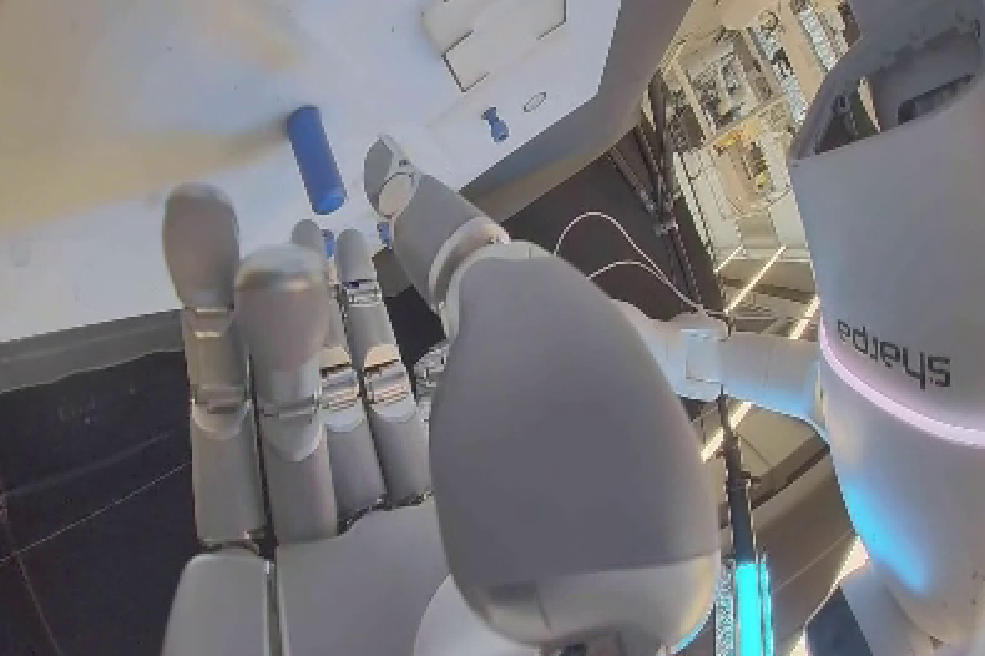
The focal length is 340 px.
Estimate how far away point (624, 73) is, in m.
0.322
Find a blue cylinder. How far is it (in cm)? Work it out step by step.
Pixel: (305, 128)
Edges: (299, 107), (331, 210)
Size in pixels = sqrt((331 - 299)^2 + (210 - 107)^2) = 108 px
Actual size ≈ 4.4 cm
Distance from the camera = focal length * actual size / size in pixels = 340 * 4.4 / 108 = 13.9 cm
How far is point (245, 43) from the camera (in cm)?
9.8
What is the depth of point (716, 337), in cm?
43.0
